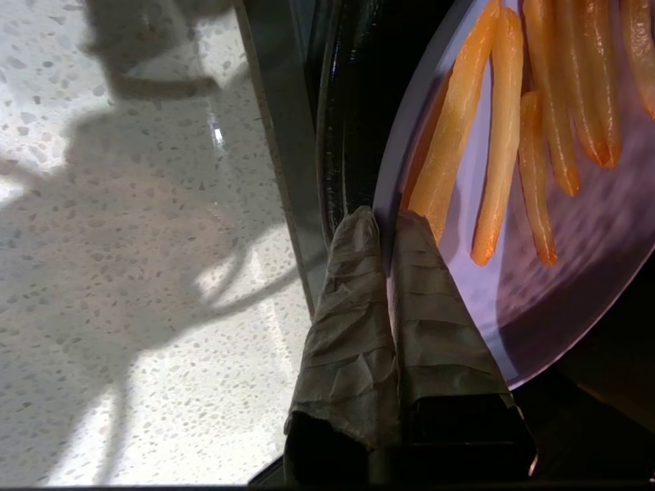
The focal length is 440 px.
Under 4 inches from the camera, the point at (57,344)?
No.

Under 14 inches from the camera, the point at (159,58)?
Yes.

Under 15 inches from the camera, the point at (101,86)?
Yes.

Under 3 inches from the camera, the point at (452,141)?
No.

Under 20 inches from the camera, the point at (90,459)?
Yes.

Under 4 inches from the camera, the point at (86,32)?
No.

